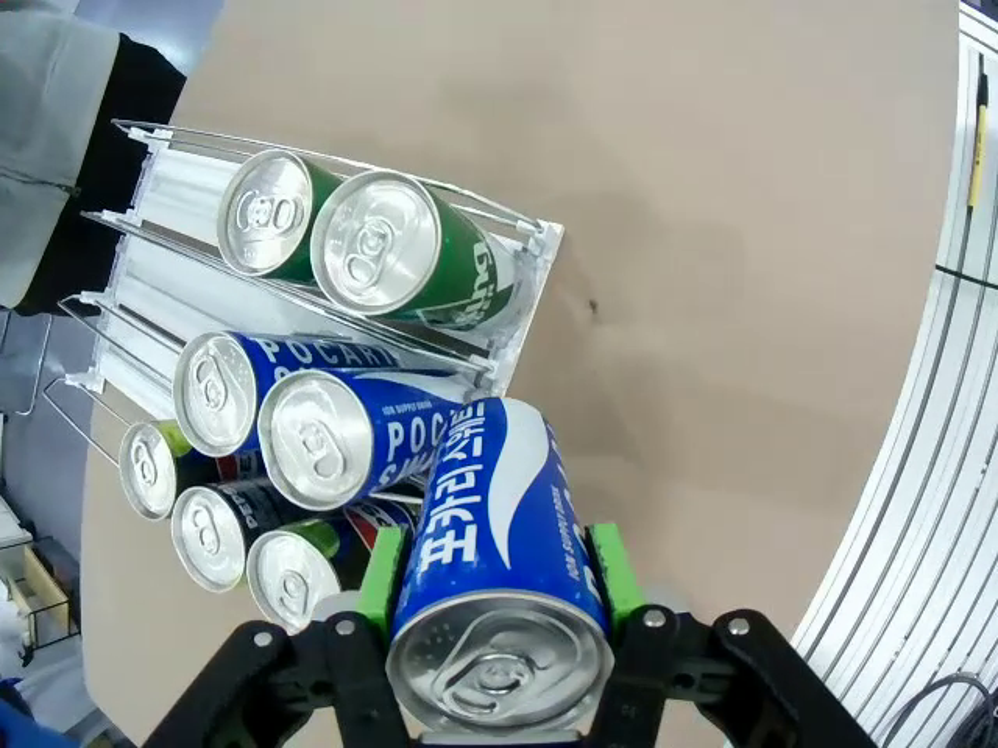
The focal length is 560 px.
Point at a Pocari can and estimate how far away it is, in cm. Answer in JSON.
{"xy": [501, 650], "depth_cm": 10.7}
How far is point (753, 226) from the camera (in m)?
0.285
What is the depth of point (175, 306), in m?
0.391
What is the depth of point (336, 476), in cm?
19.7
